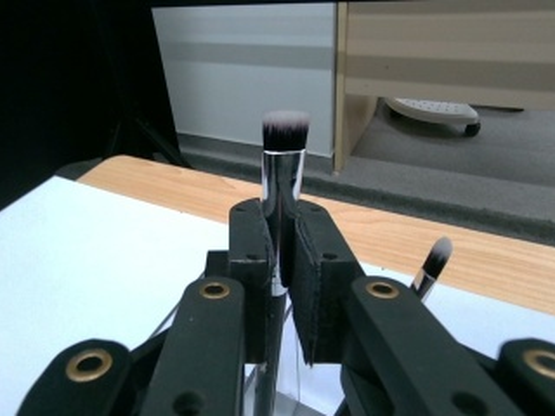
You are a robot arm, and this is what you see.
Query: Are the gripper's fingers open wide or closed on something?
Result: Closed on something
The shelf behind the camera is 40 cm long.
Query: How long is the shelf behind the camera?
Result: 40 cm
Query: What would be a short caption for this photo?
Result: Robot gripper holding a makeup brush
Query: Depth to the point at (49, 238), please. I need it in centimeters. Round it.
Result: 36
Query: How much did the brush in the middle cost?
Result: Can't tell from a photo
